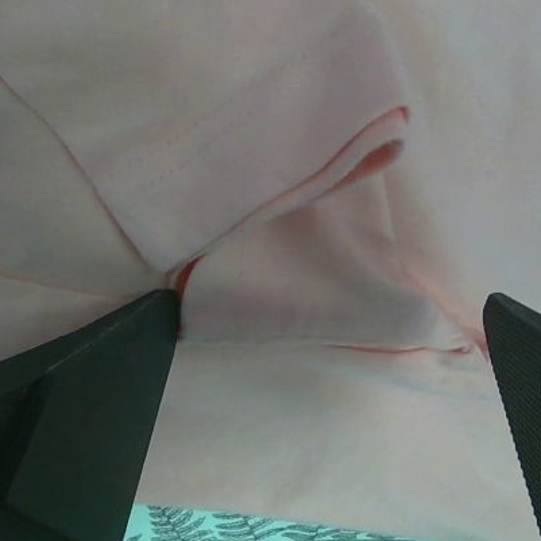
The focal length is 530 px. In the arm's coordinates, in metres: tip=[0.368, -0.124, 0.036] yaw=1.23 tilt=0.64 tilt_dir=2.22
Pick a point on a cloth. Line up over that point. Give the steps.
Cloth: at (391, 116)
Spot straight below the gripper: (306, 279)
Gap right in the image ≈ 0.026 m
Gap up in the image ≈ 0.049 m
Image right, in the arm's axes = (cos(yaw), sin(yaw)) = (cos(1.23), sin(1.23)) = (0.334, 0.942)
Image up, in the arm's axes = (-sin(yaw), cos(yaw)) = (-0.942, 0.334)
Move = gap right · image right + gap up · image up = 0.026 · (0.334, 0.942) + 0.049 · (-0.942, 0.334) = (-0.037, 0.041) m
New position = tip + move = (0.368, -0.124) + (-0.037, 0.041) = (0.331, -0.083) m
Length of the move = √((-0.037)² + 0.041²) = 0.055 m
Already lined up (within 0.02 m)? 0.055 ≥ 0.02, so no
